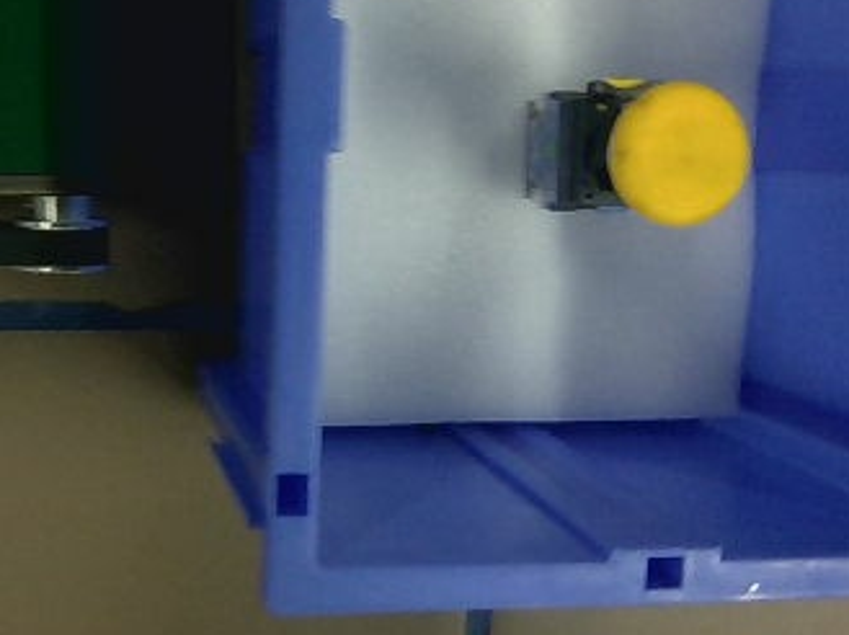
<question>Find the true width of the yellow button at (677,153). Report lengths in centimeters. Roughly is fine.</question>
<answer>4cm.</answer>
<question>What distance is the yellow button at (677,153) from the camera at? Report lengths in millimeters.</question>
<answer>316mm.</answer>
